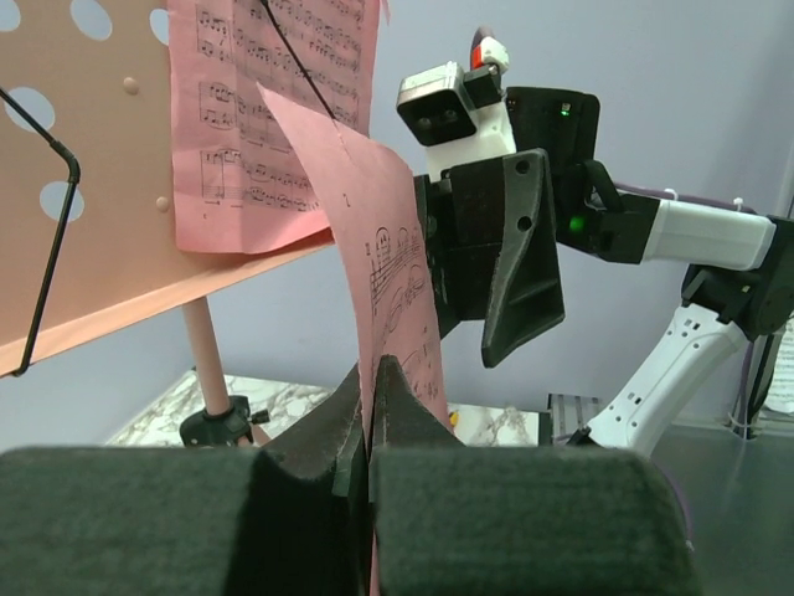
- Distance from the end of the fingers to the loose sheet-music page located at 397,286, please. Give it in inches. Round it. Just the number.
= 1
